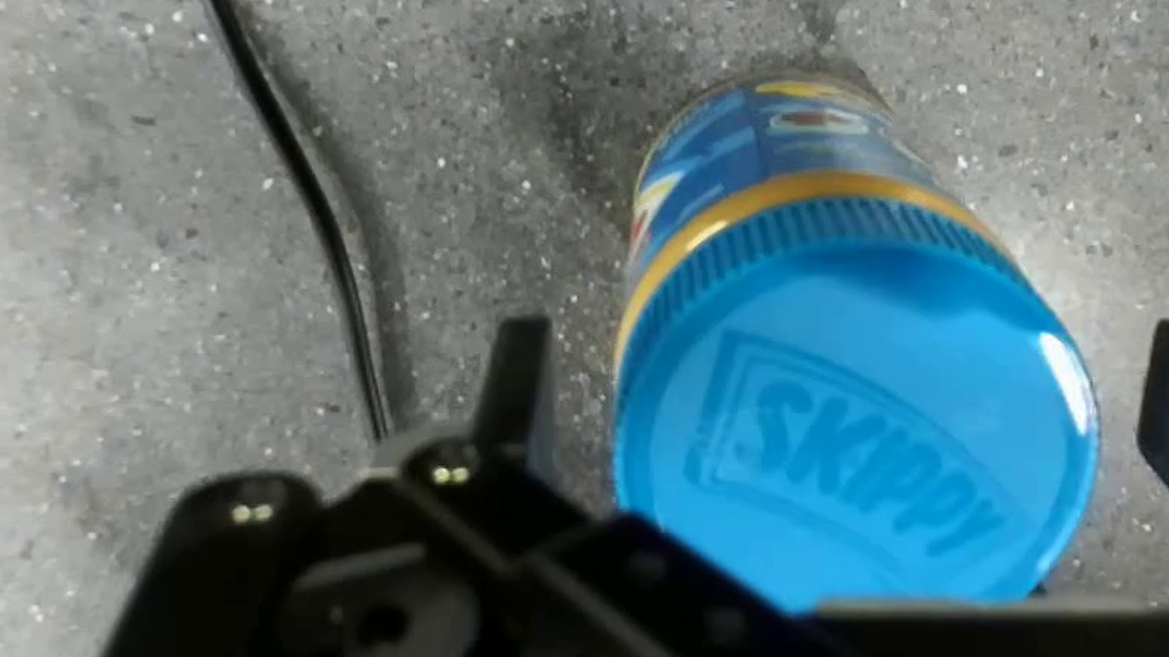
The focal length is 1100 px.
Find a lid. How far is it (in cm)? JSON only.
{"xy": [859, 400], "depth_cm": 16.4}
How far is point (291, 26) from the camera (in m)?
0.275
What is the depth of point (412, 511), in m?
0.109
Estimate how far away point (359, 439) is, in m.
0.309
